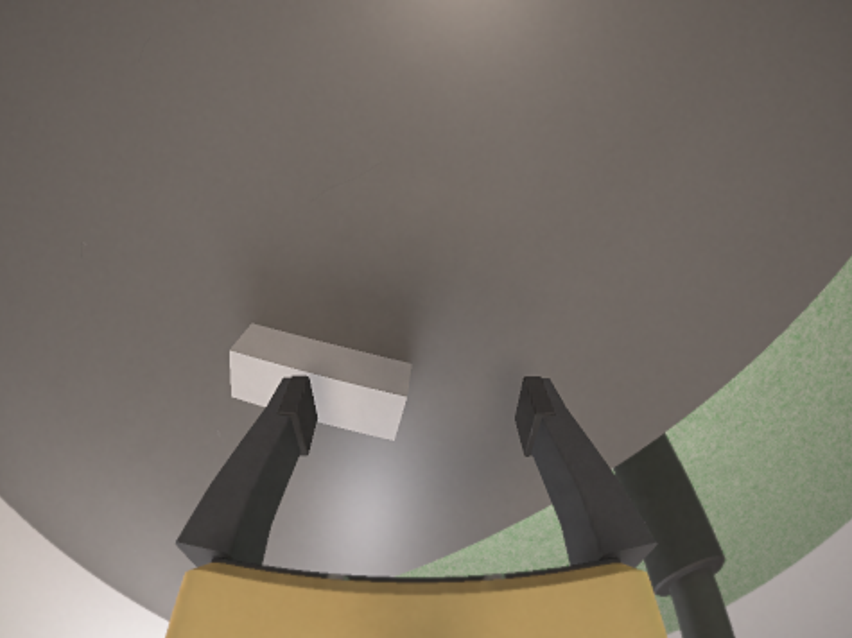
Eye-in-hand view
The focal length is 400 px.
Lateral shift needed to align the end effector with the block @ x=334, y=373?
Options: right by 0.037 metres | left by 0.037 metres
left by 0.037 metres
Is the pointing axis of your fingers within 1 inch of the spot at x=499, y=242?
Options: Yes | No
No
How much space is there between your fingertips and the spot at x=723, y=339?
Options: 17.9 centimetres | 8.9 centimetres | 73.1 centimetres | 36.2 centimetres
17.9 centimetres
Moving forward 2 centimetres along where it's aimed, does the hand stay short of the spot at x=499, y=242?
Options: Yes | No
Yes
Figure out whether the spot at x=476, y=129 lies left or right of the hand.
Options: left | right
right
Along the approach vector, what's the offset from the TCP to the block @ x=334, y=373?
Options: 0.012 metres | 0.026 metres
0.026 metres
